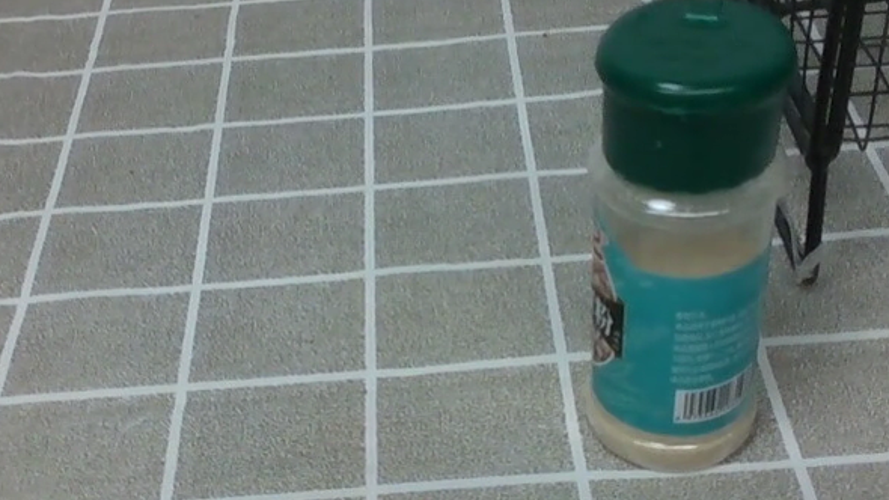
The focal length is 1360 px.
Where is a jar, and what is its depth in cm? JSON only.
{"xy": [686, 240], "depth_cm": 26.8}
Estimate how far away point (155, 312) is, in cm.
36.6
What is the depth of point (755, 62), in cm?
25.0
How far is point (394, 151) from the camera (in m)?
0.416
